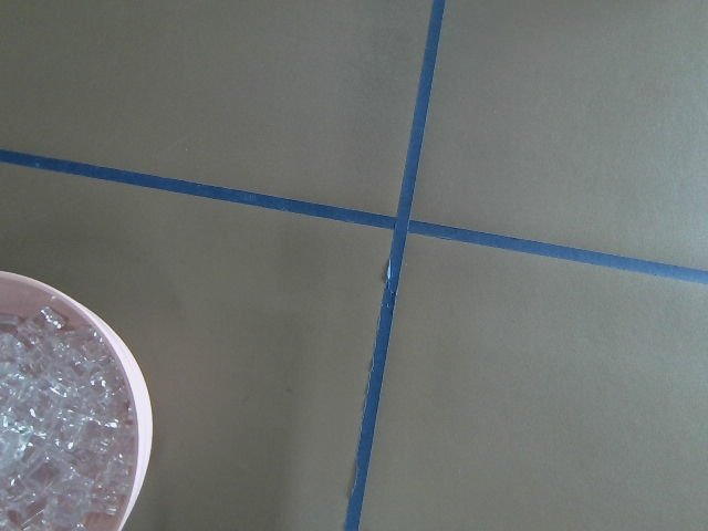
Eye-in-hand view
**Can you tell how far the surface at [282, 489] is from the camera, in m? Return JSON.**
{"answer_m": 0.374}

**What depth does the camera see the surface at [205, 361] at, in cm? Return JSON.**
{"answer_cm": 38.5}

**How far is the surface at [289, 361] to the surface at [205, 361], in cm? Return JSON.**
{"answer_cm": 6.3}

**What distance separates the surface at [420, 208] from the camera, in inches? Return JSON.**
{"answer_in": 16.0}

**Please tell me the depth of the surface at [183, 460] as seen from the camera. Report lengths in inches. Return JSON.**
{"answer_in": 14.8}

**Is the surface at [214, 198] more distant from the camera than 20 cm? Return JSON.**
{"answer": true}

